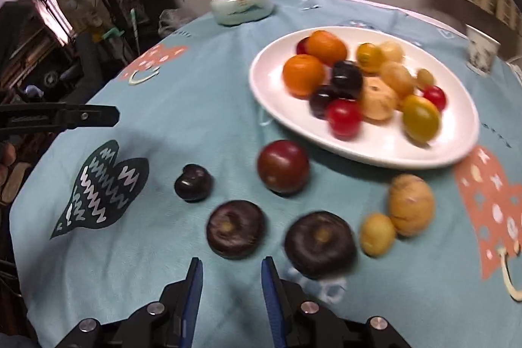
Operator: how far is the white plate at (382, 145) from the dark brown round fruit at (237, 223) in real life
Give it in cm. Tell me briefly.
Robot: It comes to 14.0 cm.
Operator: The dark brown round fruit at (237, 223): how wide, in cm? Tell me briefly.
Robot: I'd say 4.0 cm.
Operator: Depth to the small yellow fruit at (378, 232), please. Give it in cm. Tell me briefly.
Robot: 12.5 cm.
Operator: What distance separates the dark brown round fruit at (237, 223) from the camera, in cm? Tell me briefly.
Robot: 15.6 cm or so.
